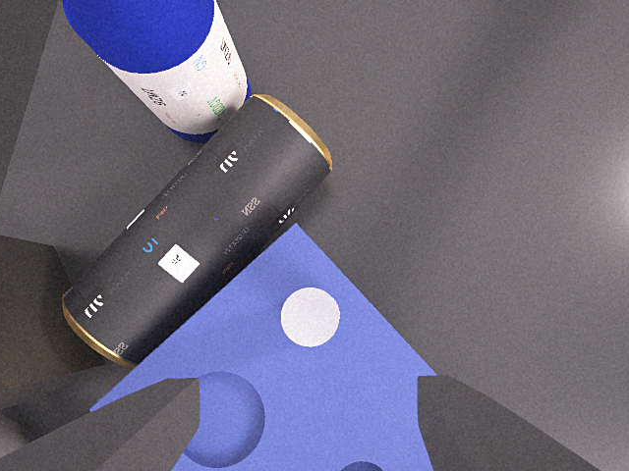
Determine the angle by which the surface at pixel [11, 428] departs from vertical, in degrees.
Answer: 6
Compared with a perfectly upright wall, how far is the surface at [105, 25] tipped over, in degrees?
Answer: 25
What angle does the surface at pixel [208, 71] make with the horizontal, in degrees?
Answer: 90
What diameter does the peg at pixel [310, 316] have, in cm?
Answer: 2
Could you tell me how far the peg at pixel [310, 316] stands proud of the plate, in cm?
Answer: 5
